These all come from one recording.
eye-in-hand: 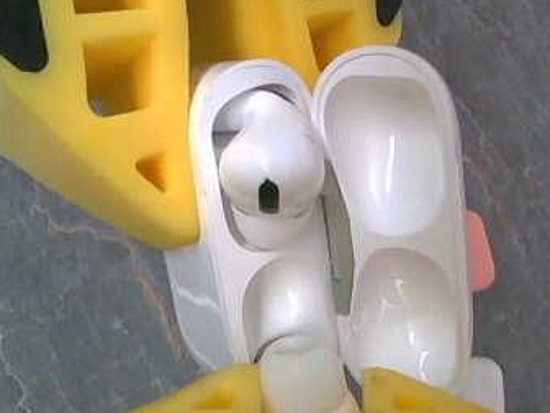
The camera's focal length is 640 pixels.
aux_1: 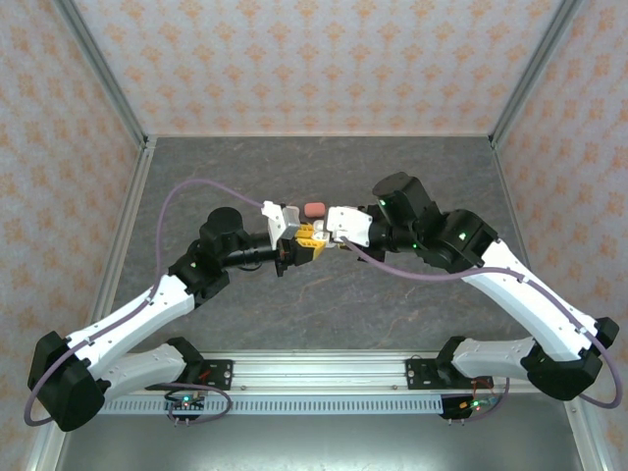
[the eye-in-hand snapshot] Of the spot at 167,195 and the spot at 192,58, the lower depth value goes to the spot at 167,195.
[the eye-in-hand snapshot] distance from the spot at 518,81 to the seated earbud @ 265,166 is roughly 506 millimetres
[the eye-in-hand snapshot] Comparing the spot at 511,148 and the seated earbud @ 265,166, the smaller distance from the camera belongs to the seated earbud @ 265,166.
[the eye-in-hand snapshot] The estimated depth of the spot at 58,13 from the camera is 81 millimetres.
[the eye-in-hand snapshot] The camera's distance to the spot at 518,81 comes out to 535 millimetres.
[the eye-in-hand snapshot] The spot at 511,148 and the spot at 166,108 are 474 millimetres apart.
